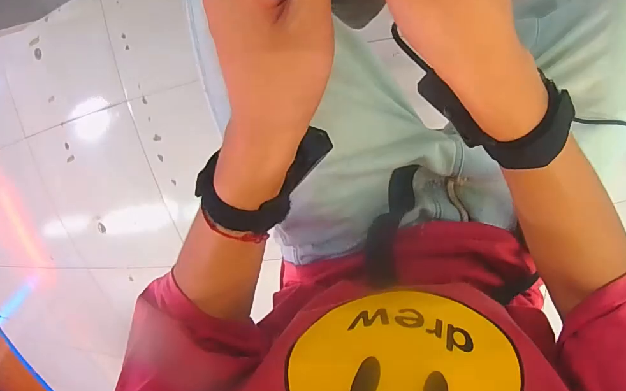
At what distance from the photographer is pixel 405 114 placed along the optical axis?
1.328ft

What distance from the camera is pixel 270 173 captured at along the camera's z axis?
0.777 ft

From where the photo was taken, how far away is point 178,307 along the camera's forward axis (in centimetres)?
31.2

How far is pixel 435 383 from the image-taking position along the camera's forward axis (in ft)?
0.790

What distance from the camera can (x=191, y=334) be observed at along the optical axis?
0.293 m

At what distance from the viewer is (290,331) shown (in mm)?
322

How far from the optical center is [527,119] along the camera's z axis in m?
0.186

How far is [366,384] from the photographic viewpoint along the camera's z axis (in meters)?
0.244

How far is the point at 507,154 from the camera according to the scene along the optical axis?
0.687ft
